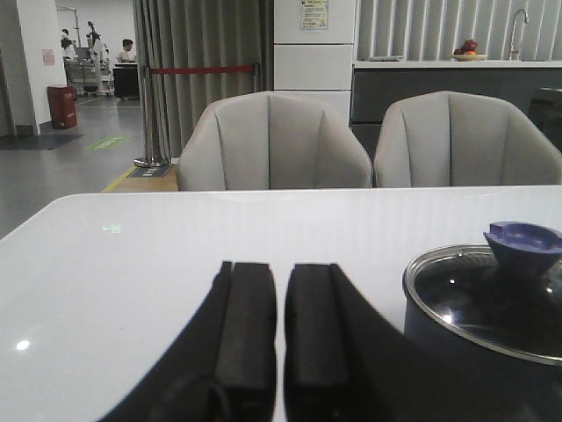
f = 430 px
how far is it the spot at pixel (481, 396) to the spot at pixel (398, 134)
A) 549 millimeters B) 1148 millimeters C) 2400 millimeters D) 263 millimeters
B)
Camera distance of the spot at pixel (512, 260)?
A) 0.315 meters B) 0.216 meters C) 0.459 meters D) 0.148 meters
A)
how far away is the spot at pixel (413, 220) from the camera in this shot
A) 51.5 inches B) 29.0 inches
B)
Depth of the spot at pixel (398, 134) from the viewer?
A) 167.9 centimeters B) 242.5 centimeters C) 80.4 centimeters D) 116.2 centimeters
D)
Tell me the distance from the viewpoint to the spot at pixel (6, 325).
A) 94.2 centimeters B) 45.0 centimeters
B)
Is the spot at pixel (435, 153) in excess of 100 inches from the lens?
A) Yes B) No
B)
